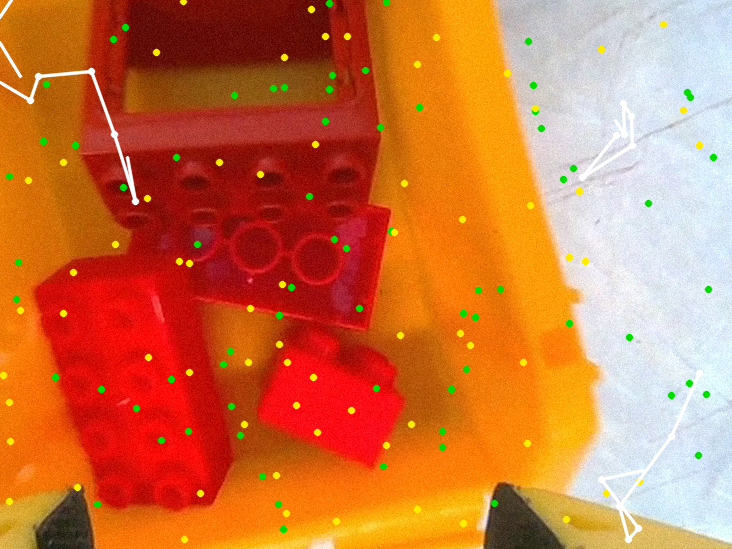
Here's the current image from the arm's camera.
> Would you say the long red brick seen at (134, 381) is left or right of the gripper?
left
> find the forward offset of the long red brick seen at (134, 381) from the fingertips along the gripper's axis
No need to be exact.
about 6 cm
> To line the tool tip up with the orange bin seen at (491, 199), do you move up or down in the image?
up
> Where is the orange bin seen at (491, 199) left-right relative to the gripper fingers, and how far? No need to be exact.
4 cm to the right
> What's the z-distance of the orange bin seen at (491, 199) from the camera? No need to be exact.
about 12 cm
